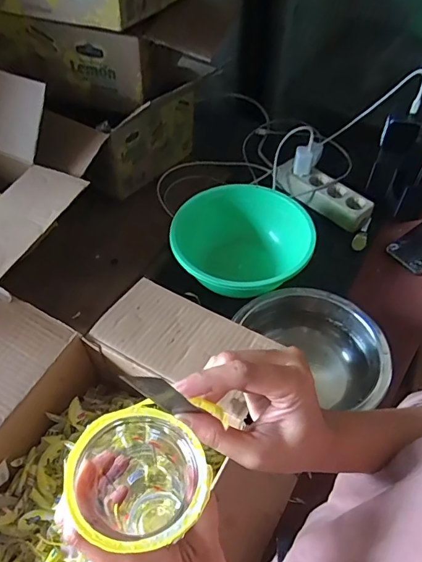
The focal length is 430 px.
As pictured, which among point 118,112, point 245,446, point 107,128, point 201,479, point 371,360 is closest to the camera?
point 201,479

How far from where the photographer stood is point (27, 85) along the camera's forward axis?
0.740 metres

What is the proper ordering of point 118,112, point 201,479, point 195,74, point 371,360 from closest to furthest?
point 201,479 < point 371,360 < point 118,112 < point 195,74

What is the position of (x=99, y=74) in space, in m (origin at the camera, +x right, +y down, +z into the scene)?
(-0.197, -0.341, 0.837)

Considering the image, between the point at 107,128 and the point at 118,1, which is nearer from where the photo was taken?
the point at 118,1

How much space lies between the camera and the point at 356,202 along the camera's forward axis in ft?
2.840

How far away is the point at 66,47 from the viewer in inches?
31.99

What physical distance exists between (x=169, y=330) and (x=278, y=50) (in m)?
1.054

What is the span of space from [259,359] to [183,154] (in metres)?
0.797

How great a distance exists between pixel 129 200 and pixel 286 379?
71.4 cm

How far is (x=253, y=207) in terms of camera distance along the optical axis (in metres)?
0.809

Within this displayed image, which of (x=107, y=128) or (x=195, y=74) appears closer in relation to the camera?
(x=107, y=128)

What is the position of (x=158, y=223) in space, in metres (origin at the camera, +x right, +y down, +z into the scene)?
(-0.107, -0.100, 0.899)

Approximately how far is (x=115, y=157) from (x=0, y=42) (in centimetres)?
27.1

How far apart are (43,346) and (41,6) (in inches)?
21.74

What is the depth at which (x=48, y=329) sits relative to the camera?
1.750ft

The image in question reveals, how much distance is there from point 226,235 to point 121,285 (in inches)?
8.22

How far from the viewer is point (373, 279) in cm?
79.3

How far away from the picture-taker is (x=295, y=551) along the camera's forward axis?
0.301 meters

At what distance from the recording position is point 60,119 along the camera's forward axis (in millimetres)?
825

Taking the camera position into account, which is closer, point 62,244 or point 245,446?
point 245,446

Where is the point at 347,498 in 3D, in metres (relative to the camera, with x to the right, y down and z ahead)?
(0.111, 0.179, 0.327)

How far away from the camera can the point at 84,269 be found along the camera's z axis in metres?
0.777
